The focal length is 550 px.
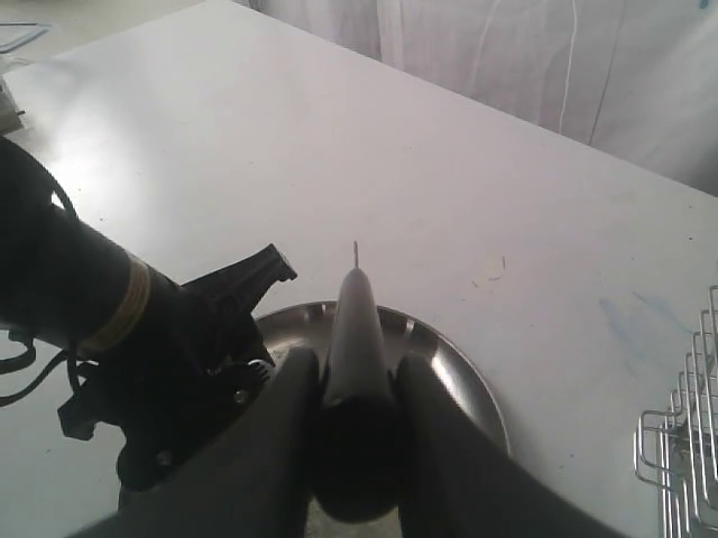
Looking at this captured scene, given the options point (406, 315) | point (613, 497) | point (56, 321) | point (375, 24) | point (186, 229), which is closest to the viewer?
point (56, 321)

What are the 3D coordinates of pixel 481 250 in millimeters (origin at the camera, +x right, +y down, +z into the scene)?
(118, 2, 524)

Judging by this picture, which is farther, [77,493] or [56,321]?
[77,493]

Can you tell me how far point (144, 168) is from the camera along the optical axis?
0.698 meters

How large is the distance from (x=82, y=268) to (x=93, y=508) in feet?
0.738

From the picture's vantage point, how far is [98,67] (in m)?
0.983

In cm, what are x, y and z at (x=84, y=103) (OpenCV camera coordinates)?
(-42.7, -22.7, 87.2)

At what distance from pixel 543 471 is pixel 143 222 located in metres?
0.472

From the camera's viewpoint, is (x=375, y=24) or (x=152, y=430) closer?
(x=152, y=430)

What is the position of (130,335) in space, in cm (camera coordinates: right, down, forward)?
(-11.1, 4.3, 27.3)

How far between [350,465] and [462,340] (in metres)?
0.364

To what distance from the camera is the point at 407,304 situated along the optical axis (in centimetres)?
48.6

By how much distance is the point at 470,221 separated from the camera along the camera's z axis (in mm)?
557

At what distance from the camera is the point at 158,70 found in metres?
0.938

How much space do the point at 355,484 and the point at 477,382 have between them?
1.067 feet

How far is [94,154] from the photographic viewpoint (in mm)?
740

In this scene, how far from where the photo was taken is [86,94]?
89.8cm

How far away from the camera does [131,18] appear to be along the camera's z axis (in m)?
1.165

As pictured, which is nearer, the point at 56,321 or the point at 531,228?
the point at 56,321

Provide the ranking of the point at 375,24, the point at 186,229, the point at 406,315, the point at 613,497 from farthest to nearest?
the point at 375,24, the point at 186,229, the point at 406,315, the point at 613,497

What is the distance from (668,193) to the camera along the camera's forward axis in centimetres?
55.5

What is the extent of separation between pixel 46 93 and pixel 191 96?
27.3 centimetres

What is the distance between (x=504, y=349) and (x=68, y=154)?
625 millimetres
